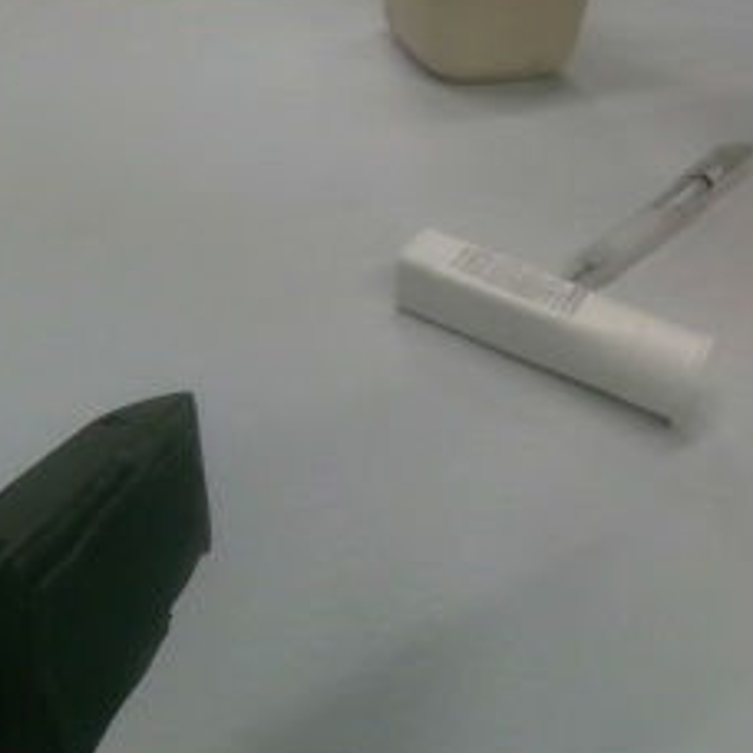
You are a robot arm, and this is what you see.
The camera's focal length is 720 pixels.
**Question:** In the camera's view, which way would the white tube at pixel x=473, y=288 need to slide to line up with the pen at pixel x=648, y=229: left or right?
**Answer:** right

**Question:** If the white tube at pixel x=473, y=288 is tapped gently on its left side as the camera sees it, so it shifts a bit, are the pen at pixel x=648, y=229 and the white tube at pixel x=473, y=288 further apart or closer together afterwards?
**Answer:** closer together

